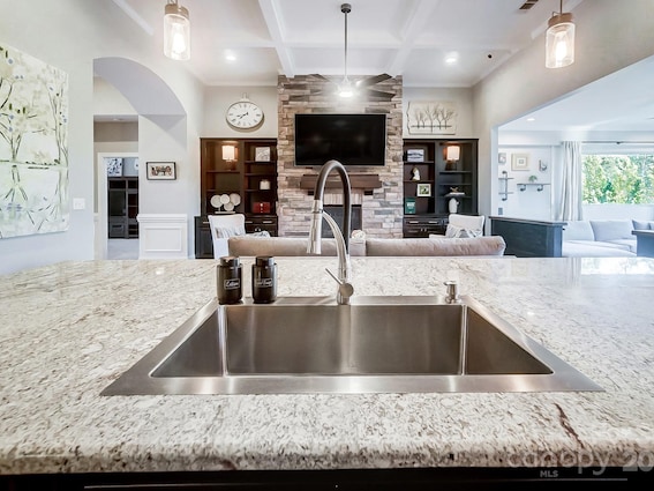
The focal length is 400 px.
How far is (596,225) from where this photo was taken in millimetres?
6992

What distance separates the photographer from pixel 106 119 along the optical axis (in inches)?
287

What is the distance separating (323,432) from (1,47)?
308cm

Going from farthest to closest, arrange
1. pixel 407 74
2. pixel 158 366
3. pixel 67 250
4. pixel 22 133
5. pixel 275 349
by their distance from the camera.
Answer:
pixel 407 74
pixel 67 250
pixel 22 133
pixel 275 349
pixel 158 366

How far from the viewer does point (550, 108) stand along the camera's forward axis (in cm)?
590

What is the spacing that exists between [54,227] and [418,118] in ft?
18.1

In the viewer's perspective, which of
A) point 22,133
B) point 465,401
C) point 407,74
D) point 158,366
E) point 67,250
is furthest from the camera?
point 407,74

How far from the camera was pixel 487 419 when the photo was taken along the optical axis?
0.48 meters

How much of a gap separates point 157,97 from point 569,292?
17.9 feet

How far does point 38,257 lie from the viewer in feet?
9.33

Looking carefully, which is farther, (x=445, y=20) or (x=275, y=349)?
(x=445, y=20)

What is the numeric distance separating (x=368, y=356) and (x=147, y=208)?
5.73 metres

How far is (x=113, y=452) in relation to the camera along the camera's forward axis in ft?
1.44

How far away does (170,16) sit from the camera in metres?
2.39

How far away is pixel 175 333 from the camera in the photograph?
82 cm

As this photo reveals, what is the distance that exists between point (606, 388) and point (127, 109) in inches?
304

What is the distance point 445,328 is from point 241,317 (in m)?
0.53

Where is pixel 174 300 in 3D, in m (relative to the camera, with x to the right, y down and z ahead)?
(-0.42, 0.15, 1.12)

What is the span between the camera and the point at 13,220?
101 inches

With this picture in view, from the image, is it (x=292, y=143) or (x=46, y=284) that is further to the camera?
(x=292, y=143)

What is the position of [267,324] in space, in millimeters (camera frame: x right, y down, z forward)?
(-152, 200, 1014)

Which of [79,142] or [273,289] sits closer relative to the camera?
[273,289]

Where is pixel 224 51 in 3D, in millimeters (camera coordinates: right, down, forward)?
(-1318, -2496, 5162)
